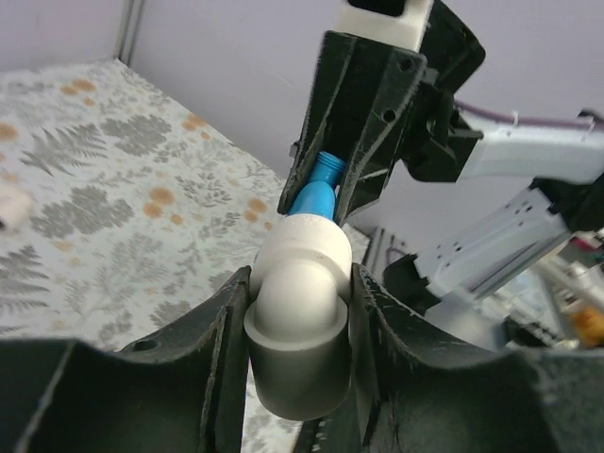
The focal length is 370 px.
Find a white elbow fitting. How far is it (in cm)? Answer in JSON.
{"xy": [296, 320], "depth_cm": 10.9}
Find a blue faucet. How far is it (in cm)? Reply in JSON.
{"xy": [315, 198], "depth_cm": 18.6}
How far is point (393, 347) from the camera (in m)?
0.084
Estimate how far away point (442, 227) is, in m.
0.873
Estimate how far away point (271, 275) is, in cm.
12.1
